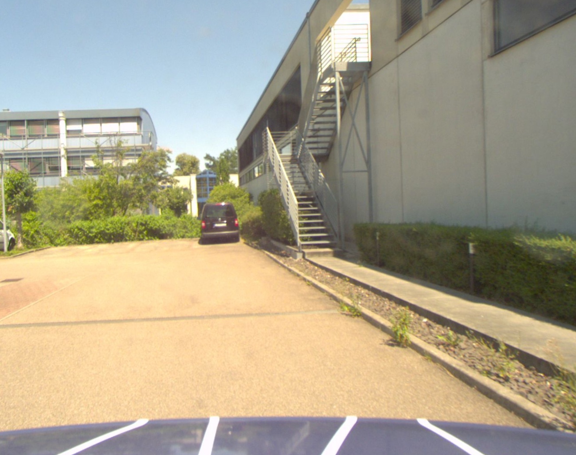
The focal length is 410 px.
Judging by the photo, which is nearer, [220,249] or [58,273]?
[58,273]

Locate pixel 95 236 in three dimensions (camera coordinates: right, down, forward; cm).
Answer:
(-1052, 51, 2047)

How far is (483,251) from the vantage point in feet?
18.9

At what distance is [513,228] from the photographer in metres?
7.09

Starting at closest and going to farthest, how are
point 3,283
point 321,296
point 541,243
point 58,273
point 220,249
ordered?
1. point 541,243
2. point 321,296
3. point 3,283
4. point 58,273
5. point 220,249

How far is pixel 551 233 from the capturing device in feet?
21.1

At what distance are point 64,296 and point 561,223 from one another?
29.2 ft

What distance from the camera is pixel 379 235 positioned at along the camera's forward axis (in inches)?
339

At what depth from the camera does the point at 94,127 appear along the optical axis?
100ft

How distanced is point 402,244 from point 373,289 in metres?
1.10

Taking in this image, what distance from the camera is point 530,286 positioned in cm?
509

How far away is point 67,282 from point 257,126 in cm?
2487

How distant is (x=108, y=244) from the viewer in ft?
67.5

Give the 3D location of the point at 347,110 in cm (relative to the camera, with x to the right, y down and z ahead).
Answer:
(149, -321, 1150)

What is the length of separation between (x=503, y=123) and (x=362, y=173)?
5.64 metres

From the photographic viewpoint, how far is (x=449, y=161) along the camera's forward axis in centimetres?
853

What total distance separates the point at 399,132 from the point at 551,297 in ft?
20.4

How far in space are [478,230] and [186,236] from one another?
16.4 meters

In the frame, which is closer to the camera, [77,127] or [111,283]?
[111,283]

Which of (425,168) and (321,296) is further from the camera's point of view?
(425,168)

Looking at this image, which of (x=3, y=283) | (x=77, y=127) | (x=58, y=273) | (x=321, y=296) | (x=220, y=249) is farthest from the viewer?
(x=77, y=127)

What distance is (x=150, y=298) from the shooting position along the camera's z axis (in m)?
7.80

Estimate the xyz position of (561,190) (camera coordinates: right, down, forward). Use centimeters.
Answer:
(355, -51, 622)
